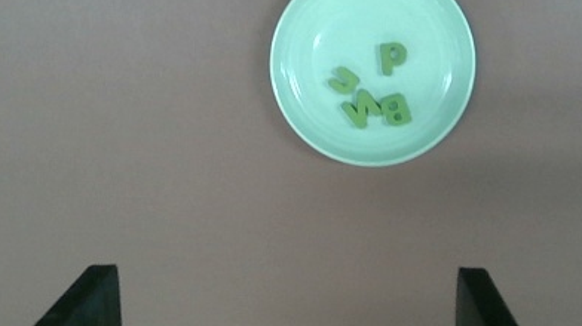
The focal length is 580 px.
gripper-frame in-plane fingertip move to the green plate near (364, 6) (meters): 0.050 right and 0.102 up
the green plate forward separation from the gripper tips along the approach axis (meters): 0.422
